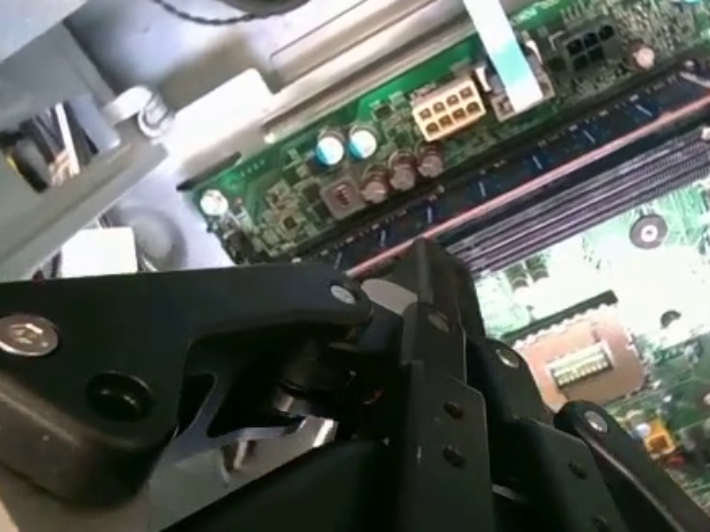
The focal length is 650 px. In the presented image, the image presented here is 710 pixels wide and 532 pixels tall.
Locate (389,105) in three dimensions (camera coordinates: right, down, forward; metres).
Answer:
(0.010, -0.046, 0.189)

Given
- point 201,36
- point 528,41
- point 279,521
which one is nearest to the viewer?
point 279,521

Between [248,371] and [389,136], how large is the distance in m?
0.11

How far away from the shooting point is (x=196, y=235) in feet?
0.74

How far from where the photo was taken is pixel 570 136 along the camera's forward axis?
0.17m

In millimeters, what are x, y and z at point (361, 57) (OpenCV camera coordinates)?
(2, -62, 194)

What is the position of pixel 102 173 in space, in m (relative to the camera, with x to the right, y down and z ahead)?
(-0.065, -0.024, 0.174)

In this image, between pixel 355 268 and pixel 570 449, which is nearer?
pixel 570 449

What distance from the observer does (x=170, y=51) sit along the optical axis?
202 mm

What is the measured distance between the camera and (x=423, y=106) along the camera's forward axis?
178mm

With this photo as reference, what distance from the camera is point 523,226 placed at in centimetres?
19.6

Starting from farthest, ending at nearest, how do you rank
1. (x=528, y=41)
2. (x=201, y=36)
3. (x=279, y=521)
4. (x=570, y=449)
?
(x=201, y=36), (x=528, y=41), (x=570, y=449), (x=279, y=521)

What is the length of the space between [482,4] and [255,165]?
3.20 inches

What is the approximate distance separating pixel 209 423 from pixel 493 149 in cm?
12.5

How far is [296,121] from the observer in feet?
0.66

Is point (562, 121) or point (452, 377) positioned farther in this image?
point (562, 121)

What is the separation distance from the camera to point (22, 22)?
147 millimetres

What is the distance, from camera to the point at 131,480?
69 mm

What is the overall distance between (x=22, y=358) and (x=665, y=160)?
0.575 feet

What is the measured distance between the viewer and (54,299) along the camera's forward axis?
0.08 m

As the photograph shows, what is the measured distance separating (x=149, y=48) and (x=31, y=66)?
0.129ft

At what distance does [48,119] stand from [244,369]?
0.12 metres

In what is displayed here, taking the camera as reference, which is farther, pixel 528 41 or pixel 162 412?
pixel 528 41
